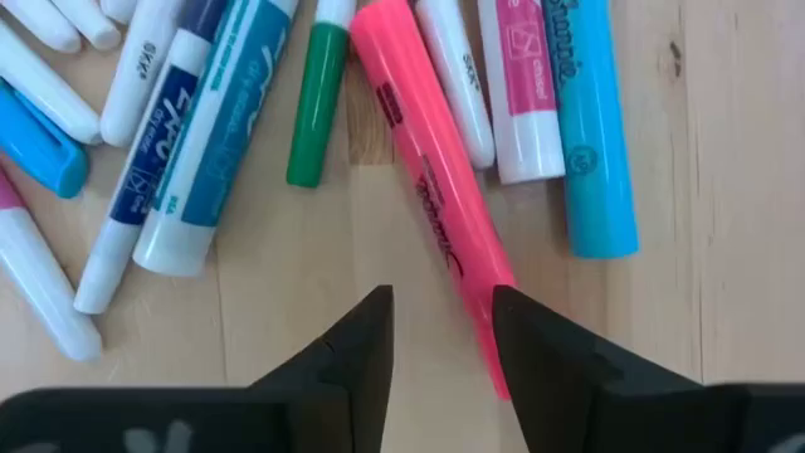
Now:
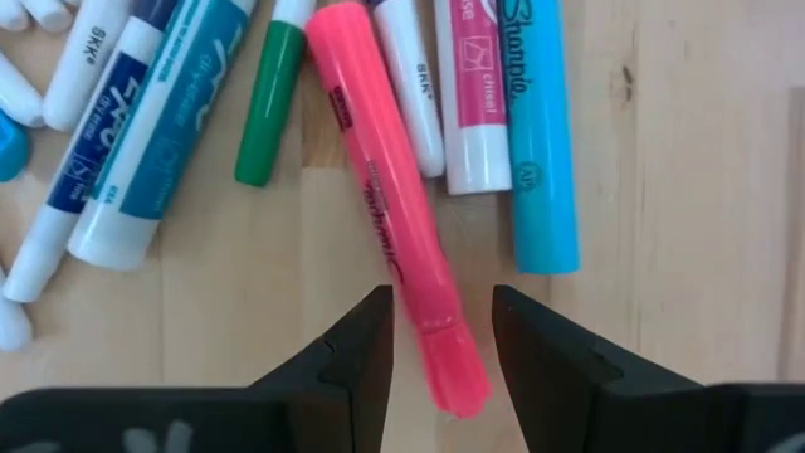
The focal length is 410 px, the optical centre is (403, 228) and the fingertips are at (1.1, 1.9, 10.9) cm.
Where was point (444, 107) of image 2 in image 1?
[492, 97]
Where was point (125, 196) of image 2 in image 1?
[185, 205]
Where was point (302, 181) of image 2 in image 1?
[352, 180]
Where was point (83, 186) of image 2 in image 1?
[143, 199]
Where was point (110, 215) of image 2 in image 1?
[171, 225]
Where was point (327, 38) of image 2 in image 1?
[372, 34]
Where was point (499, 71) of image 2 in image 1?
[547, 56]
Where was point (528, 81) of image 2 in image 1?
[577, 63]
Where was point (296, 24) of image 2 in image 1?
[339, 24]
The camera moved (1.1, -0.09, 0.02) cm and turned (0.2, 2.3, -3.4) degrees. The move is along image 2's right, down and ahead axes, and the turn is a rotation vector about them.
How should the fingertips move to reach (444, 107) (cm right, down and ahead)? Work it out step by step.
Same point in image 1: (492, 97)
Lens distortion: small
Corrected for the turn = (492, 97) rotated by (-0.2, -2.3, 3.4) degrees = (482, 105)
Parallax in x = 482 - 444 = 38 px
Pixels from centre = 482 - 403 = 79 px
Depth = (focal length · move right - pixels from centre · move ahead) / parallax = (410 · 1.1 - 79 · 0.02) / 38 = (451 - 1.58) / 38 = 449.42 / 38 = 11.8 cm
Right of the camera = (x - centre x) · depth / focal length = (444 - 403) · 11.8 / 410 = 1.2 cm
Down from the camera = (y - centre y) · depth / focal length = (107 - 228) · 11.8 / 410 = -3.5 cm
From the fingertips = (right, down, depth) - fingertips = (1.2, -3.5, 11.8) - (1.1, 1.9, 10.9) = (0.1, -5.4, 0.9) cm
Is that point where the fingertips would close? no
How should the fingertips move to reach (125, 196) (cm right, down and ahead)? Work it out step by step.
Same point in image 1: (185, 205)
Lens distortion: small
Corrected for the turn = (185, 205) rotated by (-0.2, -2.3, 3.4) degrees = (165, 192)
Parallax in x = 165 - 125 = 40 px
Pixels from centre = 165 - 403 = -238 px
Depth = (focal length · move right - pixels from centre · move ahead) / parallax = (410 · 1.1 - (-238) · 0.02) / 40 = (451 - (-4.76)) / 40 = 455.76 / 40 = 11.4 cm
Right of the camera = (x - centre x) · depth / focal length = (125 - 403) · 11.4 / 410 = -7.7 cm
Down from the camera = (y - centre y) · depth / focal length = (196 - 228) · 11.4 / 410 = -0.9 cm
From the fingertips = (right, down, depth) - fingertips = (-7.7, -0.9, 11.4) - (1.1, 1.9, 10.9) = (-8.8, -2.8, 0.5) cm
Is that point where the fingertips would close? no
